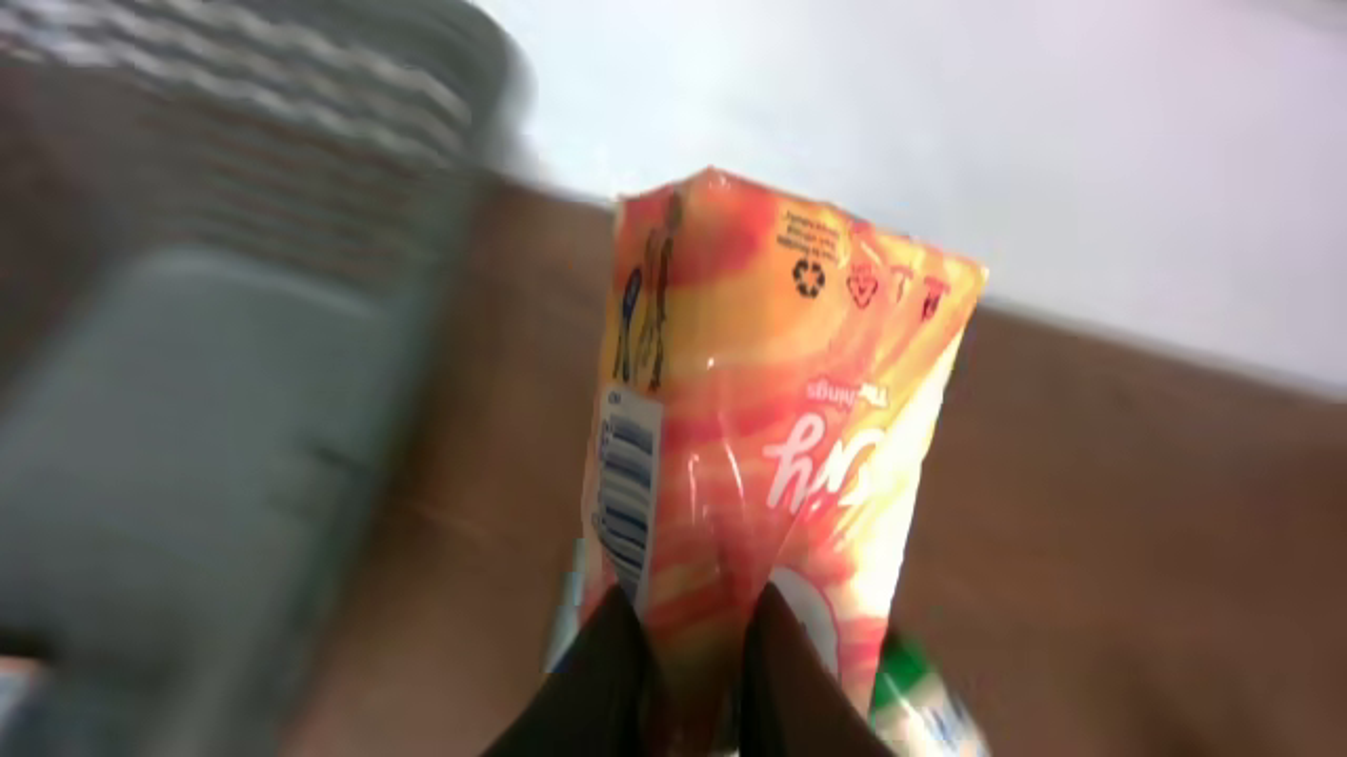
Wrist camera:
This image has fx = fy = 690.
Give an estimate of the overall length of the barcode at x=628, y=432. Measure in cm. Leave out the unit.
2.4
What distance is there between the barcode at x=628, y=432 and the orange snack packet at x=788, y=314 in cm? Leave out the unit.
2.3
